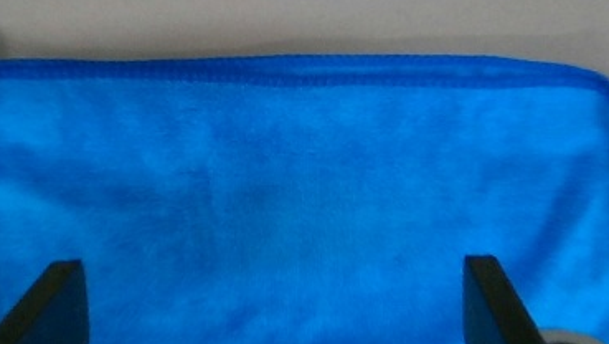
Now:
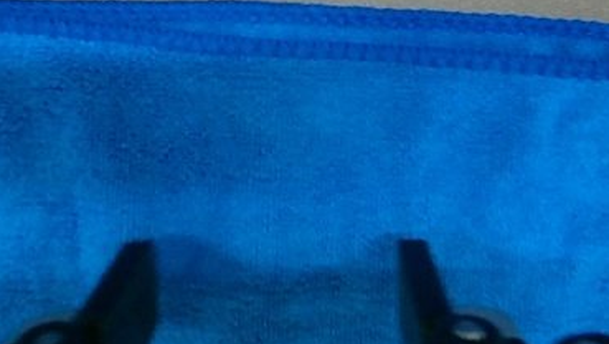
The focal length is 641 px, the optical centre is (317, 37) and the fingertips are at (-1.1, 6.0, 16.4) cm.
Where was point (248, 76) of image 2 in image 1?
[300, 97]
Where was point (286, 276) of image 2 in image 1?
[327, 205]
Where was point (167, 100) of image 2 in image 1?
[255, 112]
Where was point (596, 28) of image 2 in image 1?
[495, 60]
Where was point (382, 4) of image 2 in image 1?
[373, 51]
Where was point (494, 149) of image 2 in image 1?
[439, 130]
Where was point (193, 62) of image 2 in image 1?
[269, 91]
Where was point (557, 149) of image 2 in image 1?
[475, 128]
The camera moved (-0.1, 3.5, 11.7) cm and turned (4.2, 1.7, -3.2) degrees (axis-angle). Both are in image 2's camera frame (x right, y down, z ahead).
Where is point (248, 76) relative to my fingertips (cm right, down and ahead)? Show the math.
Match in image 1: (300, 97)
Lens distortion: small
With the camera's turn undone = (300, 97) rotated by (-4.2, -1.7, 3.2) degrees = (276, 143)
Parallax in y = 143 - 76 = 67 px
Pixels from centre = 143 - 37 = 106 px
Depth = (focal length · move down - pixels from centre · move ahead) / parallax = (641 · 3.5 - 106 · 11.7) / 67 = (2243.5 - 1240.2) / 67 = 1003.3 / 67 = 15.0 cm
Right of the camera = (x - centre x) · depth / focal length = (248 - 317) · 15.0 / 641 = -1.6 cm
Down from the camera = (y - centre y) · depth / focal length = (76 - 37) · 15.0 / 641 = 0.9 cm
From the fingertips = (right, down, depth) - fingertips = (-1.6, 0.9, 15.0) - (-1.1, 6.0, 16.4) = (-0.5, -5.1, -1.4) cm
Between the fingers? no
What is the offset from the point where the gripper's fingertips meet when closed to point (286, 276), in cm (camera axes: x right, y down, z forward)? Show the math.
Match in image 1: (327, 205)
Lens distortion: small
With the camera's turn undone = (327, 205) rotated by (-4.2, -1.7, 3.2) degrees = (297, 256)
Parallax in y = 256 - 276 = -20 px
Pixels from centre = 256 - 37 = 219 px
Depth = (focal length · move down - pixels from centre · move ahead) / parallax = (641 · 3.5 - 219 · 11.7) / (-20) = (2243.5 - 2562.3) / (-20) = -318.8 / (-20) = 15.9 cm
Right of the camera = (x - centre x) · depth / focal length = (286 - 317) · 15.9 / 641 = -0.8 cm
Down from the camera = (y - centre y) · depth / focal length = (276 - 37) · 15.9 / 641 = 5.9 cm
From the fingertips = (right, down, depth) - fingertips = (-0.8, 5.9, 15.9) - (-1.1, 6.0, 16.4) = (0.3, -0.1, -0.5) cm
Between the fingers? yes
